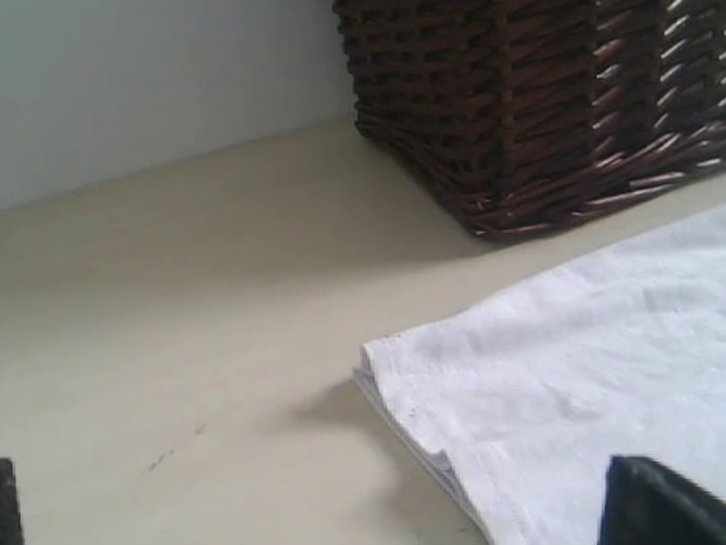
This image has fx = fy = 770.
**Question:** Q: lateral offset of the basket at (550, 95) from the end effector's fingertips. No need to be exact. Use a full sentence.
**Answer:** The left-right offset of the basket at (550, 95) with respect to the end effector is 0.13m to the right.

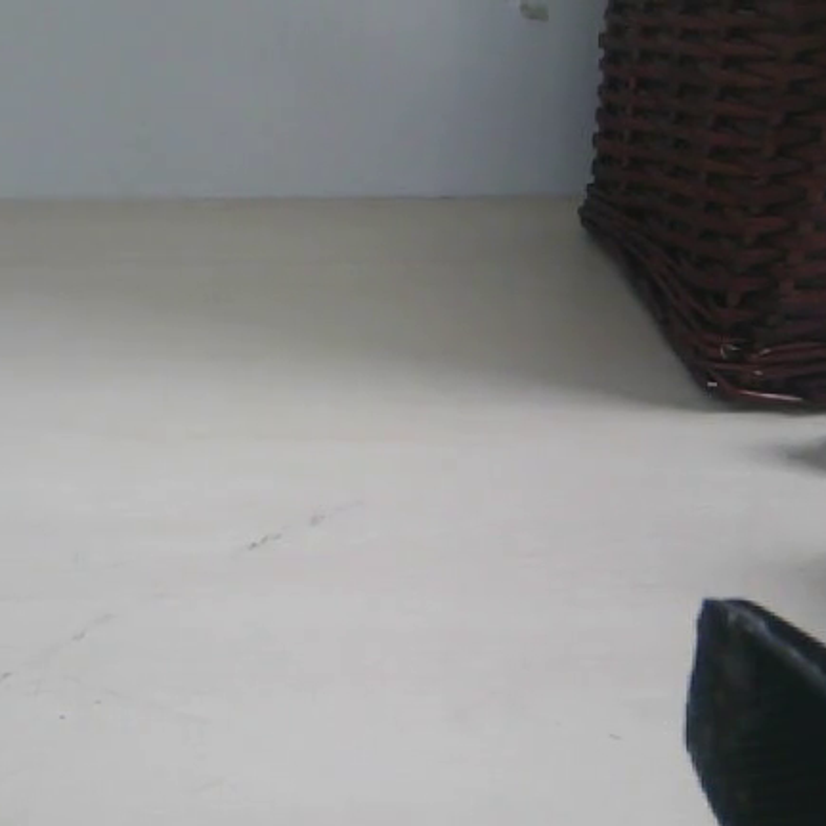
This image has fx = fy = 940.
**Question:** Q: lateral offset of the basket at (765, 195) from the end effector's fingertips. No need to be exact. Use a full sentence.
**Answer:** The left-right offset of the basket at (765, 195) with respect to the end effector is 0.18m to the right.

